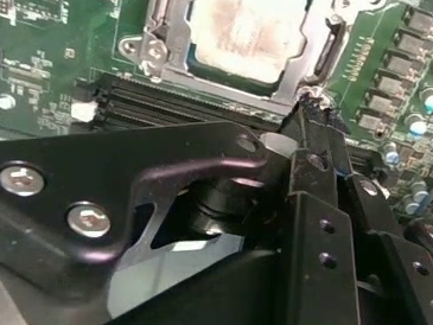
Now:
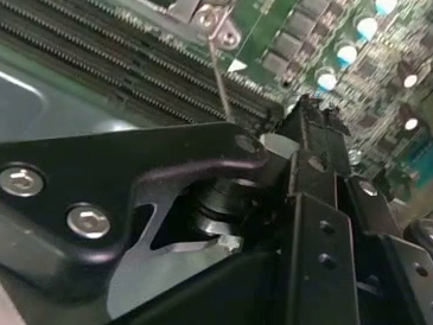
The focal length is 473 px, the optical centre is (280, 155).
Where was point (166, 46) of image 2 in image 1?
[270, 124]
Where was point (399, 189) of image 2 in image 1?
out of view
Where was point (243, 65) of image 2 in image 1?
hidden
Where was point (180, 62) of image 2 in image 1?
hidden
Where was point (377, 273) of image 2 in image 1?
on the gripper
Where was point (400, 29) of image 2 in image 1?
out of view
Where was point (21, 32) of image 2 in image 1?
hidden
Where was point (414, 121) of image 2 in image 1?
out of view
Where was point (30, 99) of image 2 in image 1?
hidden
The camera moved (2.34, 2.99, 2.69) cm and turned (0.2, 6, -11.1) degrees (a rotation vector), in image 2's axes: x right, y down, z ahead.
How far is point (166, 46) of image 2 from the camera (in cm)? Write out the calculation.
Match in image 1: (270, 124)
Lens distortion: small
Corrected for the turn = (270, 124) rotated by (-0.2, -6, 11.1) degrees = (227, 119)
Shift in y = 119 − 46 = 73 px
Pixels from centre = 119 − 155 = -36 px
Depth = (focal length × move down − pixels from centre × move ahead) / shift = (473 × 2.99 − (-36) × 2.69) / 73 = (1414.27 − (-96.84)) / 73 = 1511.11 / 73 = 20.7 cm
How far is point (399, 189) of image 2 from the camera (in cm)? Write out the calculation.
Match in image 1: out of view, so can't triangulate
Estimated depth ≈ 22.9 cm
